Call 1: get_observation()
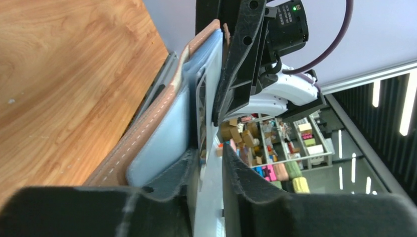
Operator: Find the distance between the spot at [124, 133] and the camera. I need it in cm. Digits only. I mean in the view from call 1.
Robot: 41.3
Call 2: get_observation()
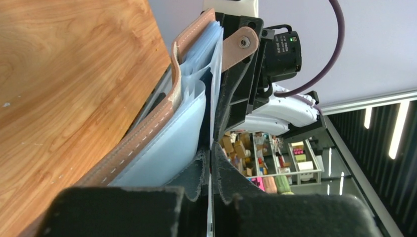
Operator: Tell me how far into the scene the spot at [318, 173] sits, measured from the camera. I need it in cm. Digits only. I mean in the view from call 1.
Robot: 447.9
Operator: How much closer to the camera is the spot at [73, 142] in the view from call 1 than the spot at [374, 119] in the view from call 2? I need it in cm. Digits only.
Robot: 335.7
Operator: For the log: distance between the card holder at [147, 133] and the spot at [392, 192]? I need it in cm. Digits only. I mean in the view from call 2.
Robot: 465.7
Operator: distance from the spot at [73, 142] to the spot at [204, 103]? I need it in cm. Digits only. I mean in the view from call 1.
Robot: 23.3
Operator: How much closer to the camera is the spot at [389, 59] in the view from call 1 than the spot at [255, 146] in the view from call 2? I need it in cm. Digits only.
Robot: 405.7
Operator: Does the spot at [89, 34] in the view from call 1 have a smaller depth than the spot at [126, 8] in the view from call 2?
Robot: Yes
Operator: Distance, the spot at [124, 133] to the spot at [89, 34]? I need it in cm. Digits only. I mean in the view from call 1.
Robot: 18.0
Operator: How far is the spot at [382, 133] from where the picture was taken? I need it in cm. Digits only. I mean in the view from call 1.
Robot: 377.2
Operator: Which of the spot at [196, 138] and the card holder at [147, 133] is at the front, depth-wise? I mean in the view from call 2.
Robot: card holder at [147, 133]
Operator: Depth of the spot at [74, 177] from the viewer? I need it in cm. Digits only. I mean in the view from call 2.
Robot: 27.3
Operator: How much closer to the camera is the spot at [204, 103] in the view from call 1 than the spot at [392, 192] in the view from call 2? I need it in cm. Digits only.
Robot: 328.3
